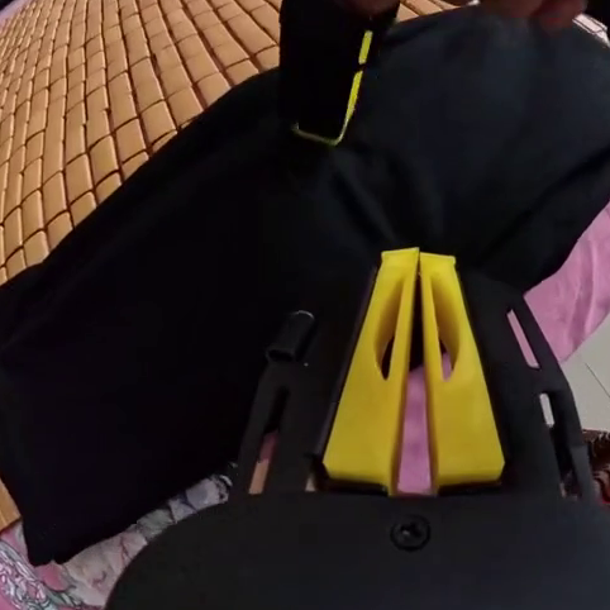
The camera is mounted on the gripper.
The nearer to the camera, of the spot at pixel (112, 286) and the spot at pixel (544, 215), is the spot at pixel (544, 215).
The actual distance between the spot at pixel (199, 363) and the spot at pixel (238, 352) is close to 0.9 in.
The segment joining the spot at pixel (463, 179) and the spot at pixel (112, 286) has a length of 8.3 in.
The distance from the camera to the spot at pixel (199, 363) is 7.2 in.
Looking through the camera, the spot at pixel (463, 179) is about 7.0 in away.
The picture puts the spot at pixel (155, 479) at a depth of 7.1 in.
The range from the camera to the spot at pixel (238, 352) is 7.1 in.
